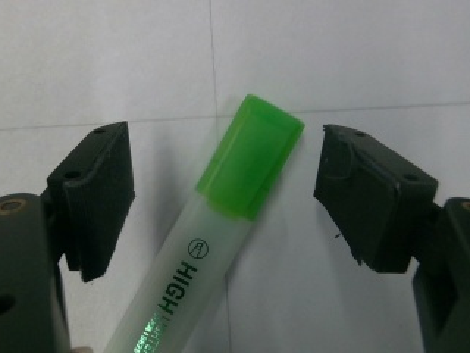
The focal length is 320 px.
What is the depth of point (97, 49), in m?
0.129
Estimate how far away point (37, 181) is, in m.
0.130
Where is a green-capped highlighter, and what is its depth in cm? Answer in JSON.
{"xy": [204, 239], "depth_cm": 11.3}
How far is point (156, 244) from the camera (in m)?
0.129
